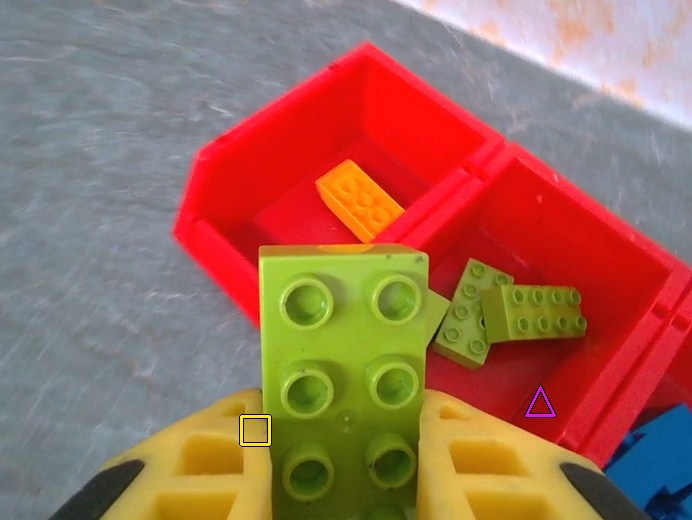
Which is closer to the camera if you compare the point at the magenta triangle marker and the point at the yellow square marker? the point at the yellow square marker
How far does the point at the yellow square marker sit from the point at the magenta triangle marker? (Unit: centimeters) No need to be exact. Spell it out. twenty-two centimetres
